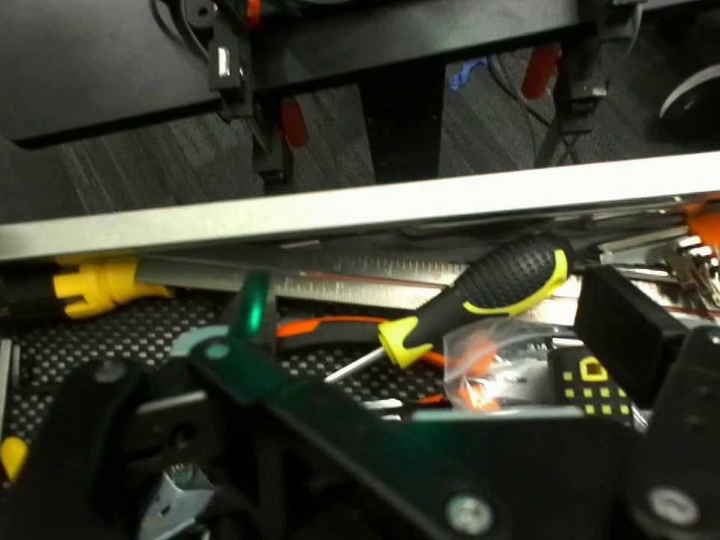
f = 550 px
Depth-wise, of the spot at (x=580, y=77) and the spot at (x=157, y=423), the nearer is the spot at (x=157, y=423).
Measured from the camera, the farther of the spot at (x=221, y=95) and the spot at (x=549, y=462) is the spot at (x=221, y=95).
The spot at (x=549, y=462) lies at a distance from the spot at (x=157, y=423) of about 6.6 cm.
